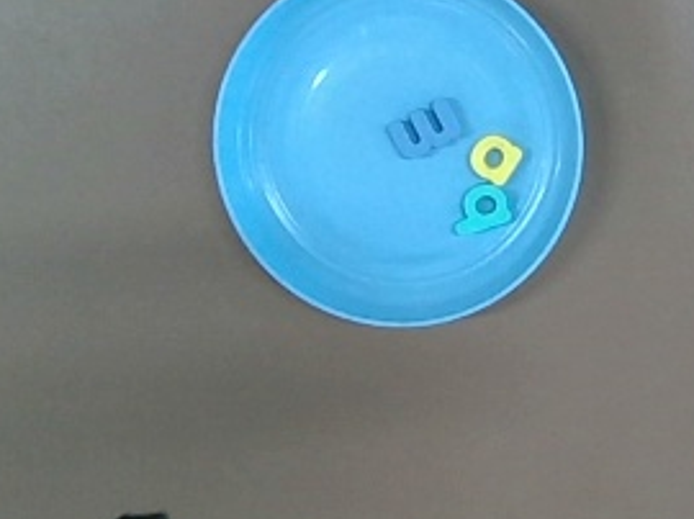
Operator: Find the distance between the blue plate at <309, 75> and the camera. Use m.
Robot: 0.552 m.
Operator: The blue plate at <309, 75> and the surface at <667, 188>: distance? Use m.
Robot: My estimate is 0.207 m.
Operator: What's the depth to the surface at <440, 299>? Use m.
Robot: Roughly 0.558 m.
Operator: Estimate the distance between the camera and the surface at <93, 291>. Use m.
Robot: I'd estimate 0.614 m.
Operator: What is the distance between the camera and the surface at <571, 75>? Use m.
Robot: I'd say 0.531 m.
